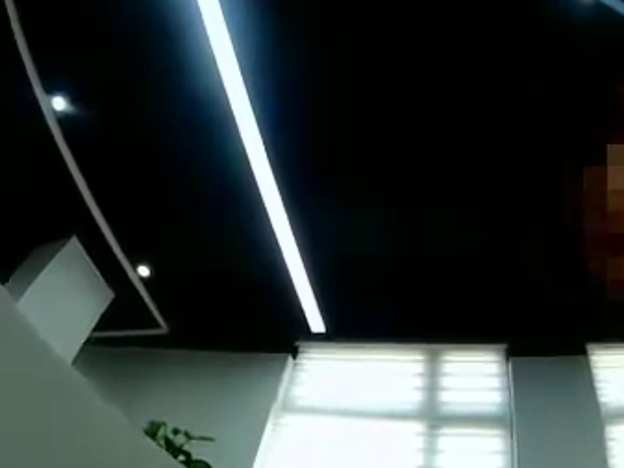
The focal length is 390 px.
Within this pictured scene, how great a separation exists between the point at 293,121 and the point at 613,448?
3.055 metres

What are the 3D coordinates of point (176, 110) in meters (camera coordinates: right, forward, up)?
(-0.939, 2.542, 0.900)

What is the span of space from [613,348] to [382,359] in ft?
6.581

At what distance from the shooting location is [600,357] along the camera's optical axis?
7.772 feet

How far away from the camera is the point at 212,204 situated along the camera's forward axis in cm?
292.4

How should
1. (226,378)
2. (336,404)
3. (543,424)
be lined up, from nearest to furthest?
1. (543,424)
2. (336,404)
3. (226,378)

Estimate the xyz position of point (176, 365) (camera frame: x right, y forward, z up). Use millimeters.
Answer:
(-1322, 3446, -1201)

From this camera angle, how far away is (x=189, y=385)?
3182mm

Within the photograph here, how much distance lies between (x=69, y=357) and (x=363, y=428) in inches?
100.51

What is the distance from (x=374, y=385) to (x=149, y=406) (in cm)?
203.1

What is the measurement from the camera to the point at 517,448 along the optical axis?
200.3 centimetres

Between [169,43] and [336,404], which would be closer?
[169,43]

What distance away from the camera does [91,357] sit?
3854 mm

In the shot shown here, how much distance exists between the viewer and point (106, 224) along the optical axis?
2966mm

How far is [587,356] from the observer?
2427 millimetres

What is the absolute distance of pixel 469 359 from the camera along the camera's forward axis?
277.4 cm

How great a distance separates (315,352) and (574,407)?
2.168m

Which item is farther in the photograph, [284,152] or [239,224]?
[239,224]

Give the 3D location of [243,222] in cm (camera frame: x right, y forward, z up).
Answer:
(-51.8, 295.2, 9.4)

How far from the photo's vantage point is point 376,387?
2771mm

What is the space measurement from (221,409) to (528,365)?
2.486 m

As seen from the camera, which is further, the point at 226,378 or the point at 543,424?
the point at 226,378

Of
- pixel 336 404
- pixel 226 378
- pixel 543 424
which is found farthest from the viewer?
pixel 226 378
